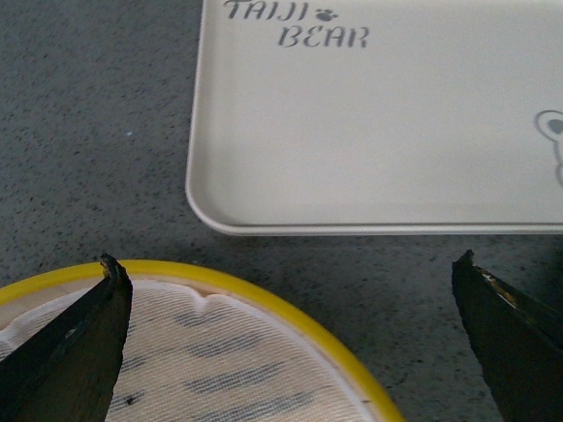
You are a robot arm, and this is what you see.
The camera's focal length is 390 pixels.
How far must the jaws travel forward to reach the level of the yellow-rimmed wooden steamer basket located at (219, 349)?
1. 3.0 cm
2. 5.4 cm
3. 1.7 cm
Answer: 1. 3.0 cm
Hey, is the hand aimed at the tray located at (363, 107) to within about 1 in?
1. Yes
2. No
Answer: 2. No
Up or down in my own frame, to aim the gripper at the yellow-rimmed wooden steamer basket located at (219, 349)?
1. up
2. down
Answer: 2. down
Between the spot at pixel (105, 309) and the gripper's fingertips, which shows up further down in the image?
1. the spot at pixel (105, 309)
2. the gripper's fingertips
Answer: 1. the spot at pixel (105, 309)
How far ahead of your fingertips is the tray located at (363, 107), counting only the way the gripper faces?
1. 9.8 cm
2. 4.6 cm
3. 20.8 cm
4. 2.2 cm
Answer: 3. 20.8 cm
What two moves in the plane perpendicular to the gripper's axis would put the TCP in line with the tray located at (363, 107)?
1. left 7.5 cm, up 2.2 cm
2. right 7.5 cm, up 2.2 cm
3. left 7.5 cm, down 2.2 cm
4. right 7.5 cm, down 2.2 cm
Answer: 4. right 7.5 cm, down 2.2 cm
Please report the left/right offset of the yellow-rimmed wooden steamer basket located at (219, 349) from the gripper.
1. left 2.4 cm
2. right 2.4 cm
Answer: 1. left 2.4 cm
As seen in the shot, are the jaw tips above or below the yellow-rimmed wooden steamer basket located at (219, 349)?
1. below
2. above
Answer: 2. above
